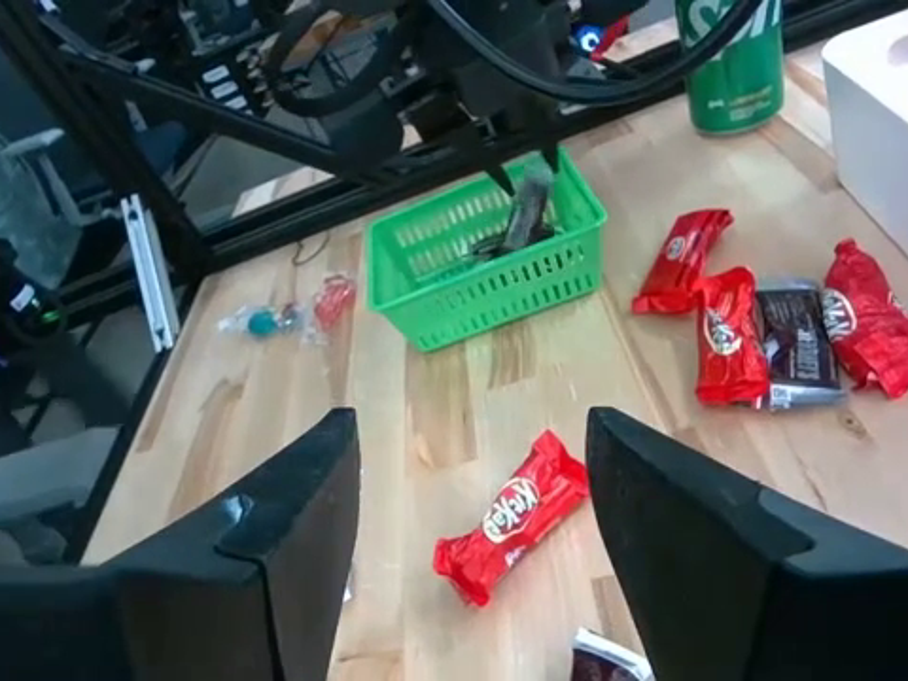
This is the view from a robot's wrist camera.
The side-to-side move that centers the gripper on the green drink can is 20cm right.
In my own camera frame, to point at the red-wrapped candy at (x=543, y=490) I have to go down.
With the gripper as reference, the red-wrapped candy at (x=543, y=490) sits to the right.
